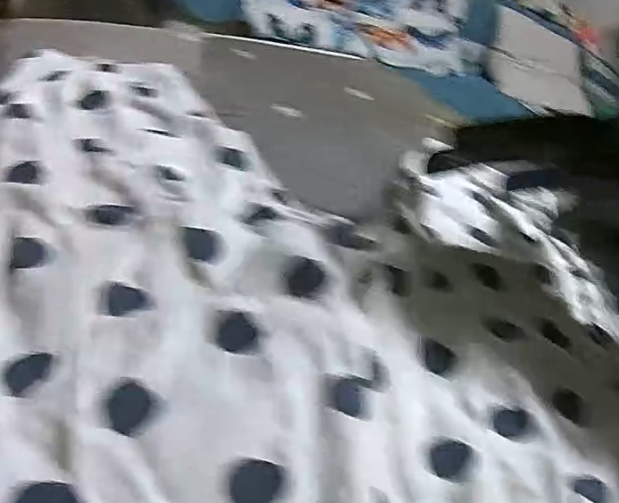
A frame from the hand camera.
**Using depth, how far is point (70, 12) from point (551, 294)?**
My estimate is 1957 mm.

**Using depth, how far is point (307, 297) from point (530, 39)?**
My estimate is 2942 mm.

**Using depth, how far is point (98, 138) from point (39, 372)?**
My estimate is 189 mm.

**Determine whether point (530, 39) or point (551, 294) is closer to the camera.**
Point (551, 294).

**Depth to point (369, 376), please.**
It's about 256 mm away.

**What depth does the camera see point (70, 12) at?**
Roughly 1936 mm from the viewpoint.

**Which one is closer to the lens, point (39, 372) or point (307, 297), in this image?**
Closer: point (39, 372)

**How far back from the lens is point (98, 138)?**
About 364 mm.

